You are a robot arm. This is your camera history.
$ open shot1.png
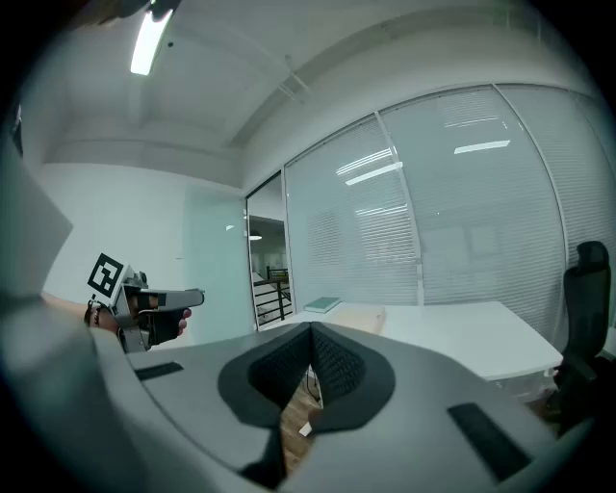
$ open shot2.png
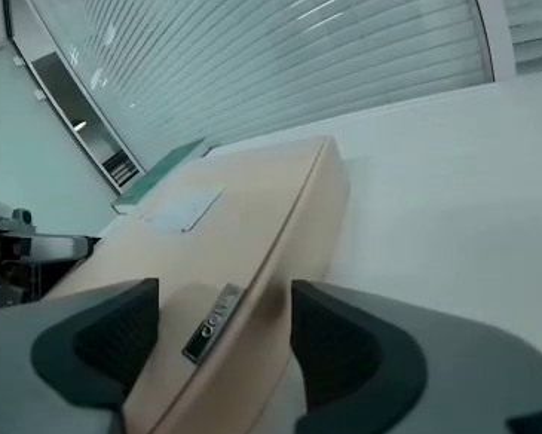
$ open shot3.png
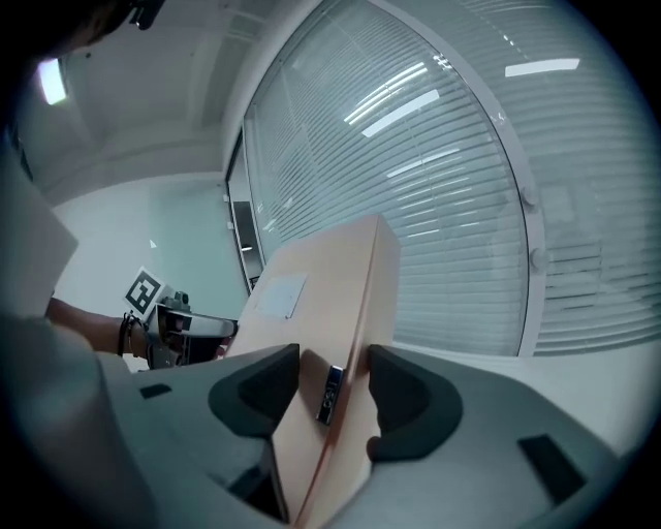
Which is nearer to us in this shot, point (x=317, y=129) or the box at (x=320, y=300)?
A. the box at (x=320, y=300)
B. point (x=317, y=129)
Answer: A
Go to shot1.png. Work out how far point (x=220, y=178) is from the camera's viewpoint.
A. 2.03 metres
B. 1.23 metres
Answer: A
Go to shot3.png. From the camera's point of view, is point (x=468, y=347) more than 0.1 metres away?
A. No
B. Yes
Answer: B
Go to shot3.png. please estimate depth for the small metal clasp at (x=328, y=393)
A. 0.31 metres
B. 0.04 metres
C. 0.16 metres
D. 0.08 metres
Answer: D
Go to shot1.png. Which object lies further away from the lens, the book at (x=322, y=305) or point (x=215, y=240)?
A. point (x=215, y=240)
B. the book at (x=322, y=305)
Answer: A
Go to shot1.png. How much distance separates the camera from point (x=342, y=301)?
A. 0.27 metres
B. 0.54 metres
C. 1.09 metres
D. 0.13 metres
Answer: C
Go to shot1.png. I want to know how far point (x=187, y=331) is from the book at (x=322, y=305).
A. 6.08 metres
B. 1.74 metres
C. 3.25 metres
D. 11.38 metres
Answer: B
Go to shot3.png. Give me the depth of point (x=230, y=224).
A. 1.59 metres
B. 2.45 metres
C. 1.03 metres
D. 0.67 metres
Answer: A
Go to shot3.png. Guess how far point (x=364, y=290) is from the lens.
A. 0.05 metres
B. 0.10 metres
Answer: B
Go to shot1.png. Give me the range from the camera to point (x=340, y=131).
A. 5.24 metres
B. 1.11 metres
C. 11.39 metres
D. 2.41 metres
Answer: B
